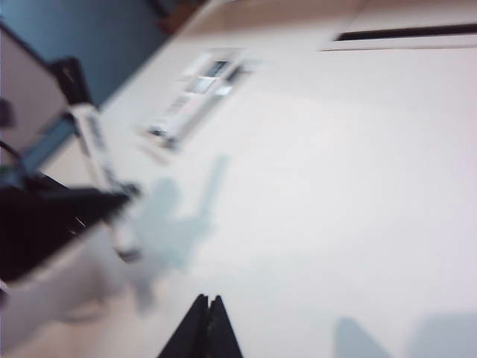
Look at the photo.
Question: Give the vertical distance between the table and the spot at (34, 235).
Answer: It's 11.4 centimeters up.

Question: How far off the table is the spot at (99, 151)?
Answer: Its height is 12.0 centimeters.

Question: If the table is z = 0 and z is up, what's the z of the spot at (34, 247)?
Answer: Its height is 10.9 centimeters.

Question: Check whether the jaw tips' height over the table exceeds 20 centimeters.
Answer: No

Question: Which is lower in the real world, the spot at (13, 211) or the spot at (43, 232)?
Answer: The spot at (43, 232) is lower.

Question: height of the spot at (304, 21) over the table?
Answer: Its height is 0.0 centimeters.

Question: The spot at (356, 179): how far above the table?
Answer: It's 0.0 centimeters up.

